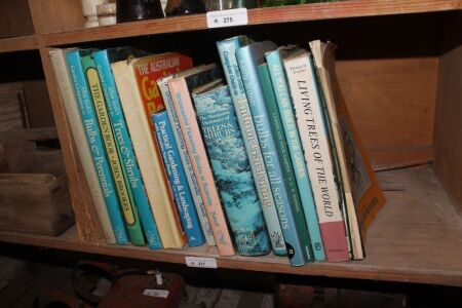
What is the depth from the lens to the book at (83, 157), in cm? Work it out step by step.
Edges: (60, 49), (105, 240)
True span across the view ≈ 38.9 cm
Span in the image = √((105 − 60)² + (240 − 49)²) = 196 px
Focal length ≈ 350 px
Depth = focal length × true span ÷ span in the image = 350 × 38.9 ÷ 196 = 69.5 cm
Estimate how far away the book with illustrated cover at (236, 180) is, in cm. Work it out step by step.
Edges: (208, 88), (255, 256)
True span across the view ≈ 30.9 cm
Span in the image = √((255 − 208)² + (256 − 88)²) = 174 px
Depth = focal length × true span ÷ span in the image = 350 × 30.9 ÷ 174 = 62.2 cm
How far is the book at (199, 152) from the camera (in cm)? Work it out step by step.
Edges: (205, 65), (221, 255)
True span across the view ≈ 34.1 cm
Span in the image = √((221 − 205)² + (255 − 65)²) = 191 px
Depth = focal length × true span ÷ span in the image = 350 × 34.1 ÷ 191 = 62.5 cm
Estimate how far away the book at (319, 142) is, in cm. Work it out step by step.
Edges: (295, 52), (341, 261)
True span across the view ≈ 34.5 cm
Span in the image = √((341 − 295)² + (261 − 52)²) = 214 px
Depth = focal length × true span ÷ span in the image = 350 × 34.5 ÷ 214 = 56.4 cm
